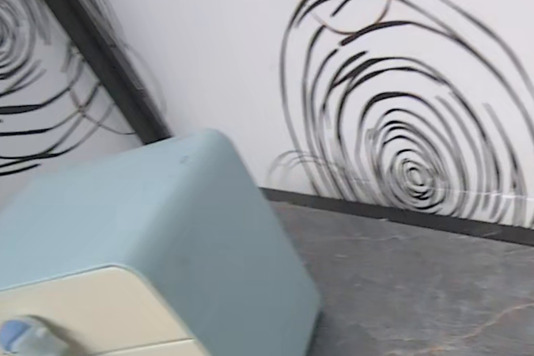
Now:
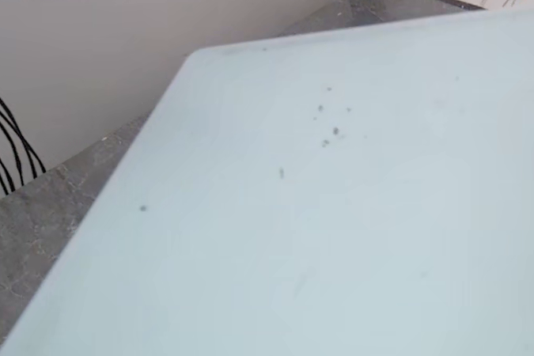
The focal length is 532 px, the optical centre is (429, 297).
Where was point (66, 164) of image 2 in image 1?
out of view
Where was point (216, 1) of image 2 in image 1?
hidden
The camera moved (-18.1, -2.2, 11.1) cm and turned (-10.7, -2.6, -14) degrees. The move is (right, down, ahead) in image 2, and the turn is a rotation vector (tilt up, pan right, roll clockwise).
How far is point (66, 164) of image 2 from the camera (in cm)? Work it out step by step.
Same point in image 1: out of view, so can't triangulate
Estimated depth ≈ 46.3 cm
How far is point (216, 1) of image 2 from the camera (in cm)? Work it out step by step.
Same point in image 1: hidden, so can't triangulate
Estimated depth ≈ 55.8 cm
